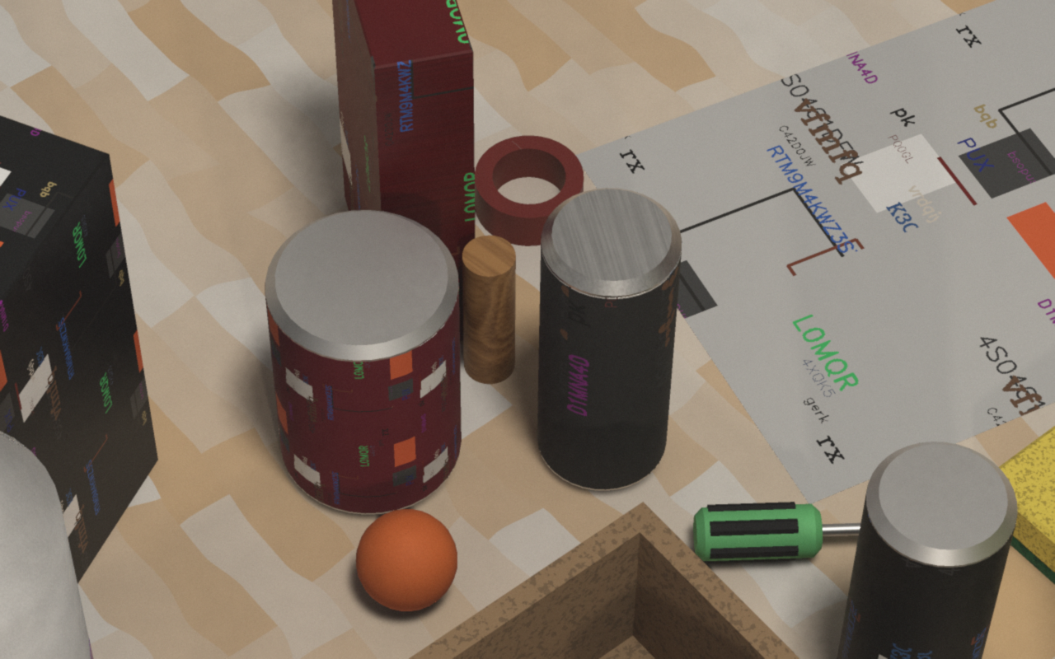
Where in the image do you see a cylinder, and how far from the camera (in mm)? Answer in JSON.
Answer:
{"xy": [489, 309], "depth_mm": 1160}

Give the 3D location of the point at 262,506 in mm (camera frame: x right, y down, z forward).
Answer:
(-107, 72, 1160)

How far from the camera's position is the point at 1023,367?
3.960ft

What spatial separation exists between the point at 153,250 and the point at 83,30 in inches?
5.45

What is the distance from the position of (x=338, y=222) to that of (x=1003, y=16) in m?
0.384

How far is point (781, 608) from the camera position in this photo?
1.132m

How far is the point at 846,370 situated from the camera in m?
1.205

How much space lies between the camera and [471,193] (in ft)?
3.740

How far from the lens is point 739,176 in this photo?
4.171ft

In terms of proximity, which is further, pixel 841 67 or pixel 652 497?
pixel 841 67

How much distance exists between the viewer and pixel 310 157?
1276 mm

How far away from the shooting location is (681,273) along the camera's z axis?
1237 millimetres

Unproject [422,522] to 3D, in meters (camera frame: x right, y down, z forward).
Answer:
(-0.041, 0.075, 1.110)

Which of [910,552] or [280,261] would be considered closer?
[910,552]

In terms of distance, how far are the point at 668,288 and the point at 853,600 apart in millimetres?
135

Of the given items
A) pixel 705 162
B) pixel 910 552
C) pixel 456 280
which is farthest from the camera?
pixel 705 162

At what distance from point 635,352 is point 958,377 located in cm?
17.9

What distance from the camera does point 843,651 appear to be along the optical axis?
107.5 cm
